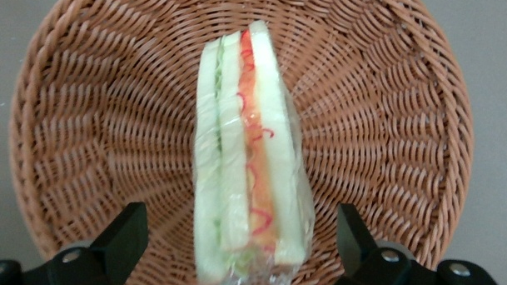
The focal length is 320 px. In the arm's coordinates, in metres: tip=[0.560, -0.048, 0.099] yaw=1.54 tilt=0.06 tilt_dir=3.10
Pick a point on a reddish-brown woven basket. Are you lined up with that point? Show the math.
Reddish-brown woven basket: at (383, 67)
Going straight down, the gripper lands at: (244, 208)
Offset right in the picture ≈ 0.095 m
Offset up in the picture ≈ 0.071 m
Picture right, in the arm's axes = (cos(yaw), sin(yaw)) = (cos(1.54), sin(1.54)) = (0.031, 1.000)
Picture up, in the arm's axes = (-sin(yaw), cos(yaw)) = (-1.000, 0.031)
Move = offset right × picture right + offset up × picture up = 0.095 × (0.031, 1.000) + 0.071 × (-1.000, 0.031) = (-0.068, 0.097) m
Target = tip + move = (0.560, -0.048) + (-0.068, 0.097) = (0.492, 0.049) m
Length of the move = √((-0.068)² + 0.097²) = 0.118 m
Lined up (within 0.02 m)? 0.118 ≥ 0.02, so no
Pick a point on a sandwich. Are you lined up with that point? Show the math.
Sandwich: at (248, 168)
Going straight down, the gripper lands at: (244, 208)
Offset right in the picture ≈ 0.003 m
Offset up in the picture ≈ 0.024 m
Picture right, in the arm's axes = (cos(yaw), sin(yaw)) = (cos(1.54), sin(1.54)) = (0.031, 1.000)
Picture up, in the arm's axes = (-sin(yaw), cos(yaw)) = (-1.000, 0.031)
Move = offset right × picture right + offset up × picture up = 0.003 × (0.031, 1.000) + 0.024 × (-1.000, 0.031) = (-0.024, 0.004) m
Target = tip + move = (0.560, -0.048) + (-0.024, 0.004) = (0.536, -0.044) m
Length of the move = √((-0.024)² + 0.004²) = 0.024 m
Lined up (within 0.02 m)? 0.024 ≥ 0.02, so no
